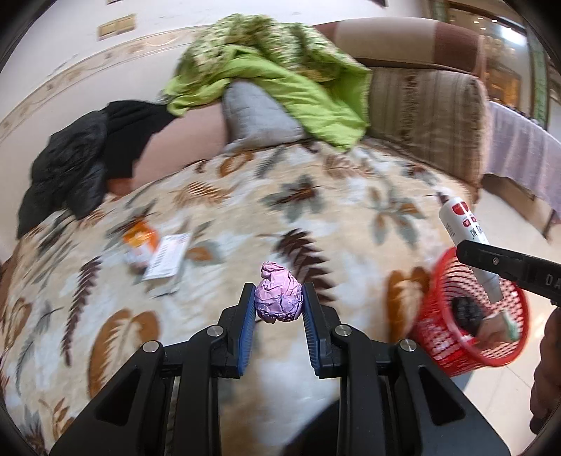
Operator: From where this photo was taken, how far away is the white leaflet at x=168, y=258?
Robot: 10.7 inches
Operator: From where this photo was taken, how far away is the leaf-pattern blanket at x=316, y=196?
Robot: 15.8 inches
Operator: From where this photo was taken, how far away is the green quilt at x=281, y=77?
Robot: 23.2 inches
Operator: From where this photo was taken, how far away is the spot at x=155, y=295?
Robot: 9.8 inches
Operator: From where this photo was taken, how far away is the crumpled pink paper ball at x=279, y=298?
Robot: 4.1 inches
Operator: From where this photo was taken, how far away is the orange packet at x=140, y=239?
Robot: 10.5 inches
